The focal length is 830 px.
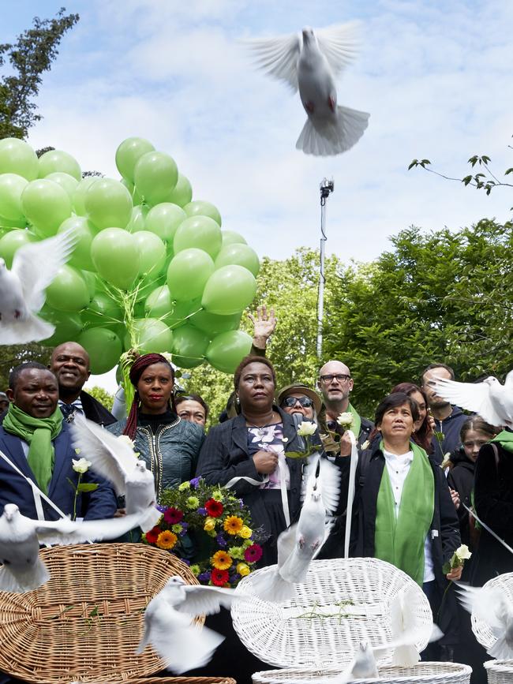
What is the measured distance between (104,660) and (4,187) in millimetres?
4364

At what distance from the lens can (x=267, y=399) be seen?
393cm

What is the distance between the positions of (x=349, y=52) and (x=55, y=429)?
203cm

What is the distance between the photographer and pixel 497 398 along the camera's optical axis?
3.48 metres

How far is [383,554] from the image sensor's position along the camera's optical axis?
12.2 ft

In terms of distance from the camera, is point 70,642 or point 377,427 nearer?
point 70,642

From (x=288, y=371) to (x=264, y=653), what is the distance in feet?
67.8

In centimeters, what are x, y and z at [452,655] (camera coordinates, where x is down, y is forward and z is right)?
(146, 383, 91)

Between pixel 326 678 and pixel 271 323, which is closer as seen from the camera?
pixel 326 678

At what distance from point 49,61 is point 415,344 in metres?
11.4

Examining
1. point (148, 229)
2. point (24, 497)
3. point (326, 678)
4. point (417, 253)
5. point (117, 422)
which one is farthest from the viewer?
point (417, 253)

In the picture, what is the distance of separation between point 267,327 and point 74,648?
9.22 feet

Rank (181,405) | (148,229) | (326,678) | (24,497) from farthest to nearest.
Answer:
(148,229), (181,405), (24,497), (326,678)

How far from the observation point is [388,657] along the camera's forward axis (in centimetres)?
296

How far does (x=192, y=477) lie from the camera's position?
3902 millimetres

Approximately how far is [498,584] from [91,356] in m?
3.85

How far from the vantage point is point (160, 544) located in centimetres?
341

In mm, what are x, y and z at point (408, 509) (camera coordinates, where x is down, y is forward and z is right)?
(765, 3779, 694)

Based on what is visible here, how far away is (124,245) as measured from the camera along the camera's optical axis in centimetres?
573

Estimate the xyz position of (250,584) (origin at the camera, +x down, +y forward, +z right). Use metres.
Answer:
(0.87, 2.94, -0.02)

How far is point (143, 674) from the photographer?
8.99 feet

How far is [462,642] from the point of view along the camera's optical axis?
3.94 meters

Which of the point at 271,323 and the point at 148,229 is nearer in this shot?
the point at 271,323
